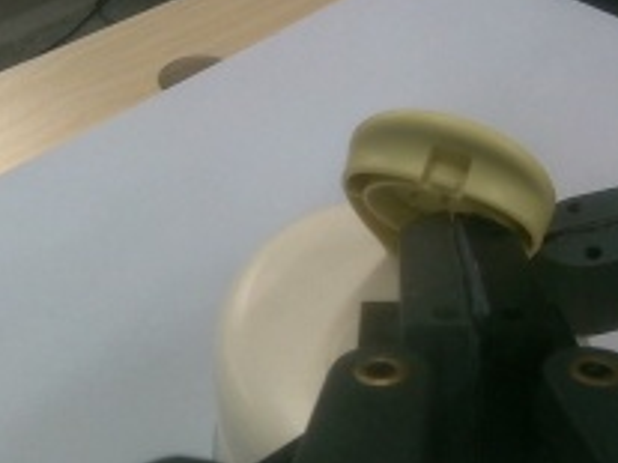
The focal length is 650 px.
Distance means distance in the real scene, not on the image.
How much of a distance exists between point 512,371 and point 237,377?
0.066 metres

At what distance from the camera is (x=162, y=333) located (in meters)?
0.261

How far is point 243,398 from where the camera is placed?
116mm

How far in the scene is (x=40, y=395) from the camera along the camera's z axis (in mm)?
242

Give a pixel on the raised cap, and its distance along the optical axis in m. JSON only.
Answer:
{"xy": [449, 168], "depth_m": 0.088}

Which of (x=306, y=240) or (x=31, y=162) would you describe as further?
(x=31, y=162)

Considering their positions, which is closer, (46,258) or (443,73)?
(46,258)

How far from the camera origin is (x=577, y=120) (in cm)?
36.5

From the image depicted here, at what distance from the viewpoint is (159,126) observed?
1.135 ft

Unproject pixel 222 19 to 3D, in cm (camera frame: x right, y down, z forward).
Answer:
(-5.9, -14.8, 46.0)

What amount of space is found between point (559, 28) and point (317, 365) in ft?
1.310

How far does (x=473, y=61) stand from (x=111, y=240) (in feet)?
0.809

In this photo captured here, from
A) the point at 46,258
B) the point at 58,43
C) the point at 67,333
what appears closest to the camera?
the point at 67,333

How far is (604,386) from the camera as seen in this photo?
0.054m

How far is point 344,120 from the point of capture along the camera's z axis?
355mm

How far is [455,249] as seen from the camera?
8.2 centimetres

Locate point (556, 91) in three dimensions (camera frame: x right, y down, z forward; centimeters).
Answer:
(15.4, -8.7, 38.6)

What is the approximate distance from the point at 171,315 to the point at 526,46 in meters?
0.296
